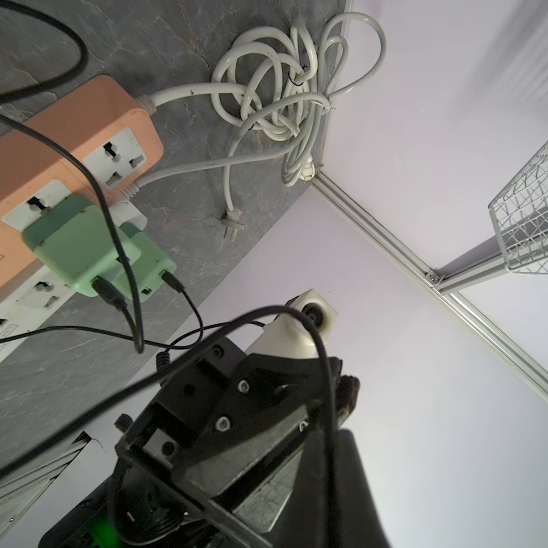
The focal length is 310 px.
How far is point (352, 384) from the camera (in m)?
0.12
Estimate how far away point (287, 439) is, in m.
0.12
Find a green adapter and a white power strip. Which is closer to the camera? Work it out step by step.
Green adapter: at (67, 238), depth ≈ 18.1 cm
White power strip: at (31, 297), depth ≈ 21.8 cm
Depths: 18.1 < 21.8
Closer to the camera: green adapter
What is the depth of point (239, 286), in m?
0.71
